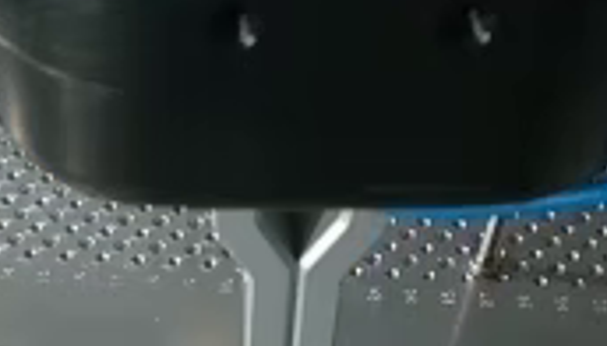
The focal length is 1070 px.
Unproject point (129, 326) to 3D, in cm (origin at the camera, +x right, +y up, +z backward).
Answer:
(-9.1, -7.9, -54.8)

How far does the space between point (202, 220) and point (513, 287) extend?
17.5 centimetres

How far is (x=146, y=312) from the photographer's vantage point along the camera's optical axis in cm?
55.6

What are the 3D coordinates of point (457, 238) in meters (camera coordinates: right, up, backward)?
(0.086, -0.037, -0.614)

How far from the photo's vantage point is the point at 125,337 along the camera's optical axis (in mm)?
543

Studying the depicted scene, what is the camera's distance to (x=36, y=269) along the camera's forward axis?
0.57 meters

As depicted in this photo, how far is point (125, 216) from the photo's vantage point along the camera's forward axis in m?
0.61

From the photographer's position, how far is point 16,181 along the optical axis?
620 mm

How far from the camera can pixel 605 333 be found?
0.57 metres

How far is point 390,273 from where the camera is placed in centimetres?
59.1

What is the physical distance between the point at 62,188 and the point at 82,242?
0.04 m

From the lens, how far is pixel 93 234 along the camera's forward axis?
59.3 centimetres

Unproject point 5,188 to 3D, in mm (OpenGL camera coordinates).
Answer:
(-173, -8, -614)

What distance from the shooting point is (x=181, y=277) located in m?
0.58
